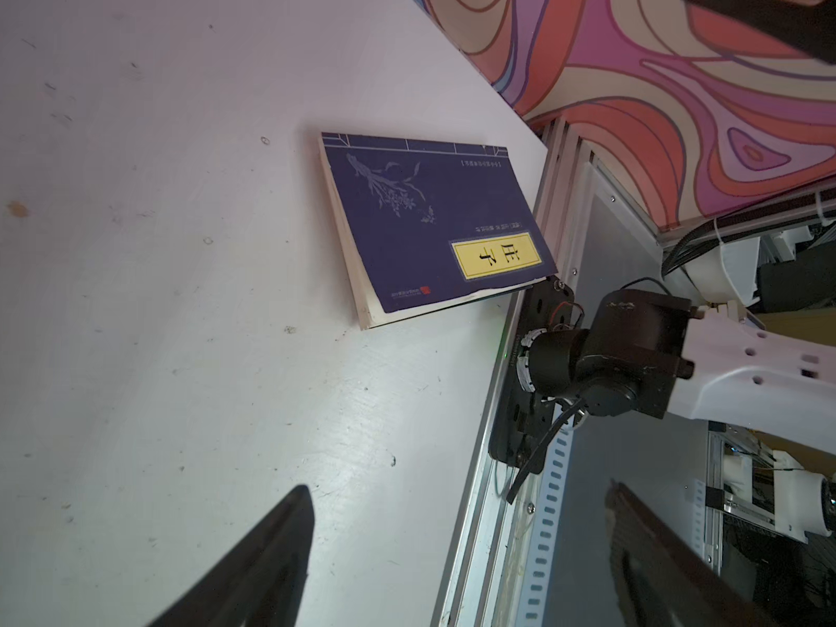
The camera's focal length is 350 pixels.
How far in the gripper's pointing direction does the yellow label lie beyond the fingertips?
219 millimetres
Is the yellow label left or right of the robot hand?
Right
